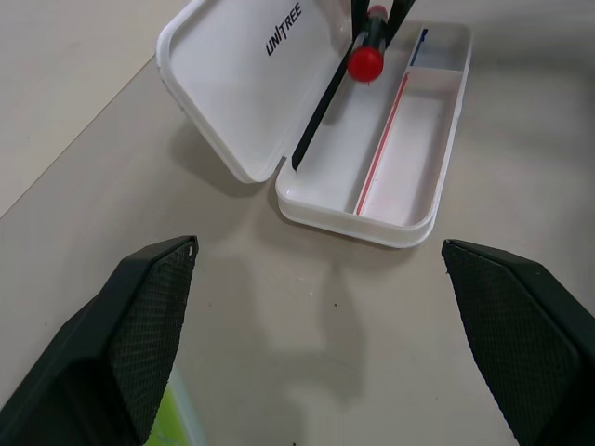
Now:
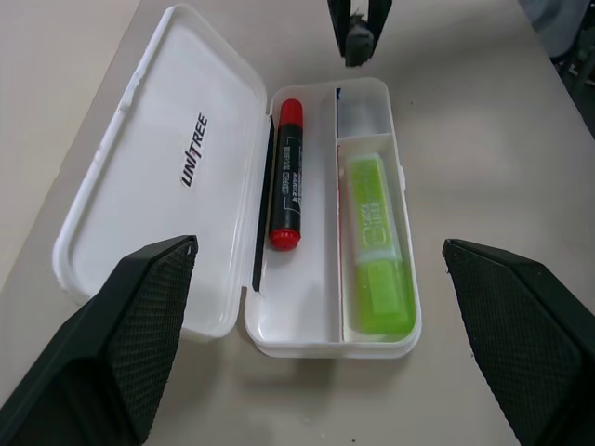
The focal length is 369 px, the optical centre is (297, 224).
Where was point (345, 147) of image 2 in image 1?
[413, 77]
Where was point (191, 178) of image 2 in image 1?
[272, 50]
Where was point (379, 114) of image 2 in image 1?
[459, 62]
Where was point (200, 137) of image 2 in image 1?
[291, 22]
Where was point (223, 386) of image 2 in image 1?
[244, 235]
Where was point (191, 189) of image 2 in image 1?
[270, 58]
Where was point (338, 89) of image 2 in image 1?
[425, 30]
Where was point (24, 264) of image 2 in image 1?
[115, 112]
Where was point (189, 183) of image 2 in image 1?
[270, 53]
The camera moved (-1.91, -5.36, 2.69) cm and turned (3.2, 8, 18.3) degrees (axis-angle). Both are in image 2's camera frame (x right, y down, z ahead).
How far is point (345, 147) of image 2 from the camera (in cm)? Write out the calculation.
Match in image 1: (413, 77)
Lens distortion: small
With the camera's turn undone = (413, 77) rotated by (-3.2, -8, -18.3) degrees = (312, 84)
Disparity in y = 84 - 147 = -63 px
Pixels from centre = 84 - 224 = -140 px
Depth = (focal length × move down - pixels from centre × move ahead) / disparity = (369 × (-5.36) - (-140) × 2.69) / (-63) = (-1977.84 - (-376.6)) / (-63) = -1601.24 / (-63) = 25.4 cm
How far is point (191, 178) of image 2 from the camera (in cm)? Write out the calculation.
Match in image 1: (272, 50)
Lens distortion: small
With the camera's turn undone = (272, 50) rotated by (-3.2, -8, -18.3) degrees = (170, 94)
Disparity in y = 94 - 178 = -84 px
Pixels from centre = 94 - 224 = -130 px
Depth = (focal length × move down - pixels from centre × move ahead) / disparity = (369 × (-5.36) - (-130) × 2.69) / (-84) = (-1977.84 - (-349.7)) / (-84) = -1628.14 / (-84) = 19.4 cm
